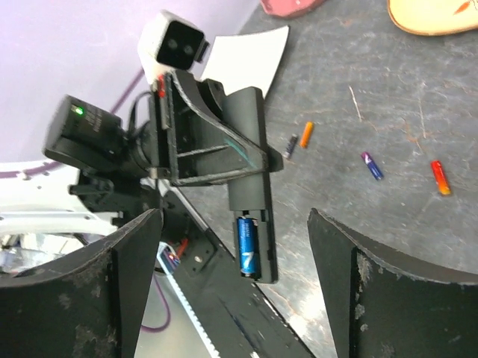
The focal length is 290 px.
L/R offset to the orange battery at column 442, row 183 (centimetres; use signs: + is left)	-24
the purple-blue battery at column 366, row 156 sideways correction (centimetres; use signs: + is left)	-18
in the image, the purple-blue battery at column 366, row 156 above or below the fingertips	above
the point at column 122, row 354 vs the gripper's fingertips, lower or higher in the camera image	lower
